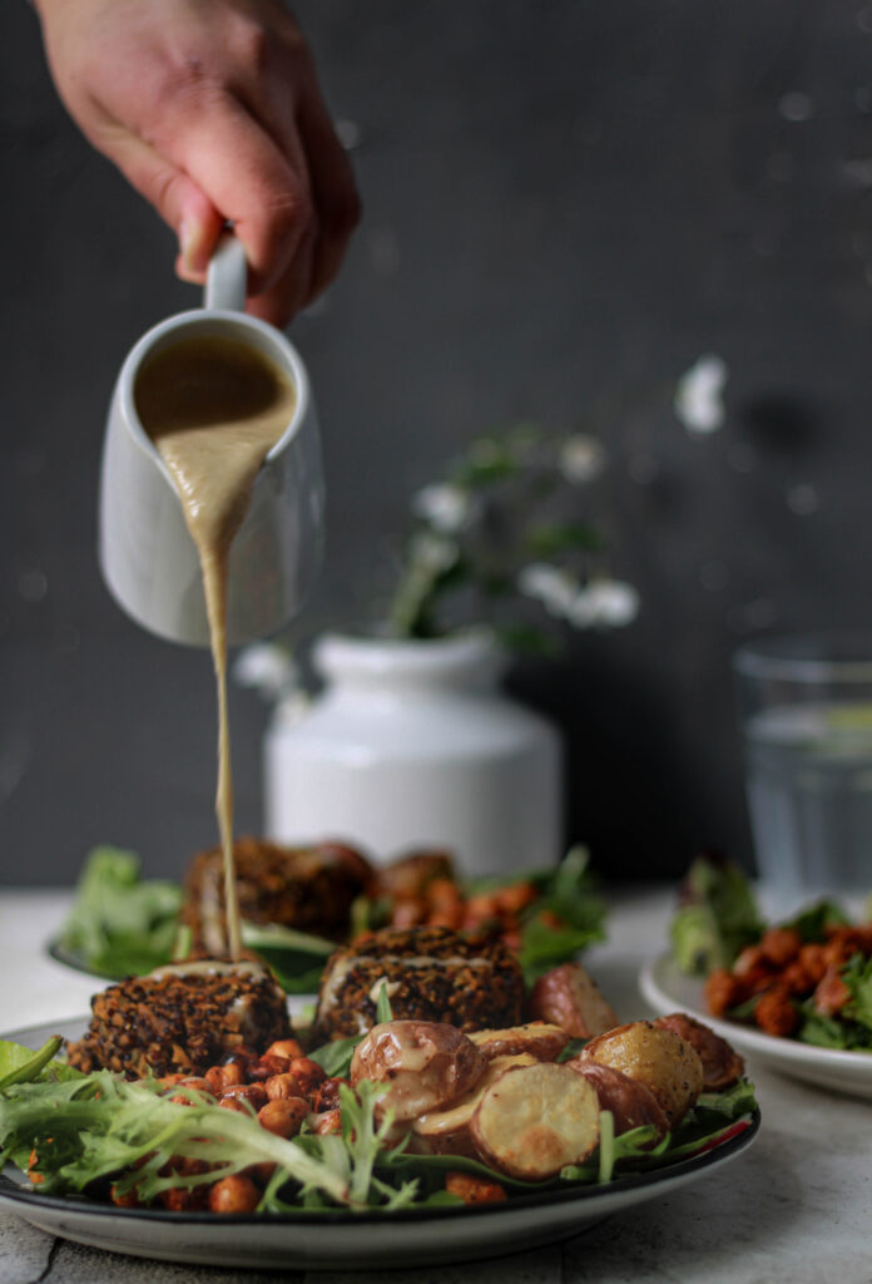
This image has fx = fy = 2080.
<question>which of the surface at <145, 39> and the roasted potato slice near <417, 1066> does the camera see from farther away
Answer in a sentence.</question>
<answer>Of the pair the surface at <145, 39> and the roasted potato slice near <417, 1066>, the one farther out is the surface at <145, 39>.</answer>
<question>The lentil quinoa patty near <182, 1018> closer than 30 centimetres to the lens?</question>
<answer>no</answer>
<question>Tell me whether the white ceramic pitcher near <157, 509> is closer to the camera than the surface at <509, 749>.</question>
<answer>yes</answer>
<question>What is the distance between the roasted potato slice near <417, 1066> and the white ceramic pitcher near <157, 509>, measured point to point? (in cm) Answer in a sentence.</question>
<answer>The distance separating the roasted potato slice near <417, 1066> and the white ceramic pitcher near <157, 509> is roughly 22.8 centimetres.</answer>
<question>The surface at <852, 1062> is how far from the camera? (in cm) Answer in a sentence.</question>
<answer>In camera coordinates, the surface at <852, 1062> has a depth of 70.9 centimetres.</answer>
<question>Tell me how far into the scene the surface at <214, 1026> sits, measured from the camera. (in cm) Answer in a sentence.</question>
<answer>From the viewpoint of this photo, the surface at <214, 1026> is 63.8 centimetres away.</answer>
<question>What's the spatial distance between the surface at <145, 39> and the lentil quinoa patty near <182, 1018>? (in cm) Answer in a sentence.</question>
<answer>In the real scene, the surface at <145, 39> and the lentil quinoa patty near <182, 1018> are separated by 36.1 centimetres, point to point.</answer>
